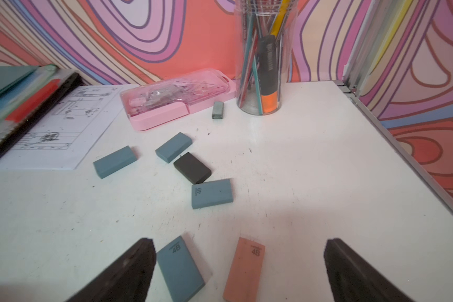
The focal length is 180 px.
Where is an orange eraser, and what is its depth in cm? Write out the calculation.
Position in the image: (245, 272)
Edge pixels: (230, 269), (260, 276)
Apparent size = √((260 - 230)² + (276 - 269)²) = 31 px
Actual size ≈ 2.7 cm
Distance = focal length × actual size / apparent size = 180 × 2.7 / 31 = 15.7 cm
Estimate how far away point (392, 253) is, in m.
0.173
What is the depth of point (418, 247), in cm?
17.8
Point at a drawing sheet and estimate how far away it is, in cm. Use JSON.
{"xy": [54, 127], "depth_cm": 28.3}
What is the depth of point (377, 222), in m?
0.194
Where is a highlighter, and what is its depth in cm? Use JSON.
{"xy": [268, 65], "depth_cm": 26.7}
